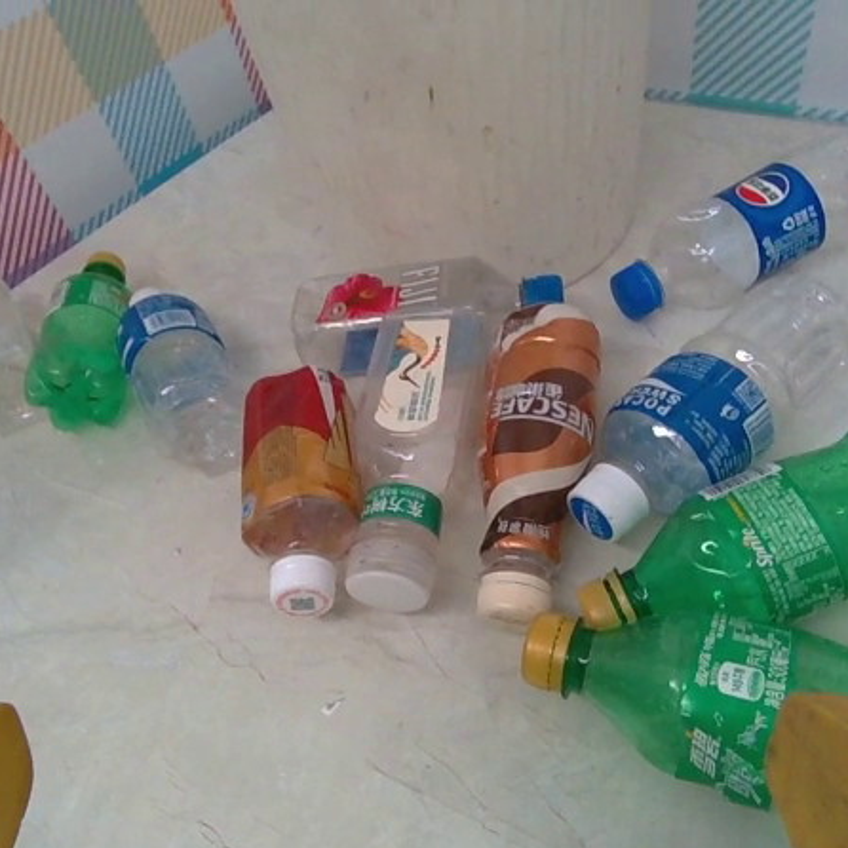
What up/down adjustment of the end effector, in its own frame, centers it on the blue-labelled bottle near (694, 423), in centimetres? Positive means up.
-5.4

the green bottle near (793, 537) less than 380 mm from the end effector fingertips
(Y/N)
Y

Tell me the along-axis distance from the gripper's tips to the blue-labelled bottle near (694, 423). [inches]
8.9

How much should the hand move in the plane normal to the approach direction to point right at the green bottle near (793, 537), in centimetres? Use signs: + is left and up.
-15.1, -7.6

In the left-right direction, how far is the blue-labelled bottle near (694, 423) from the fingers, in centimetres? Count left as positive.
-13.0

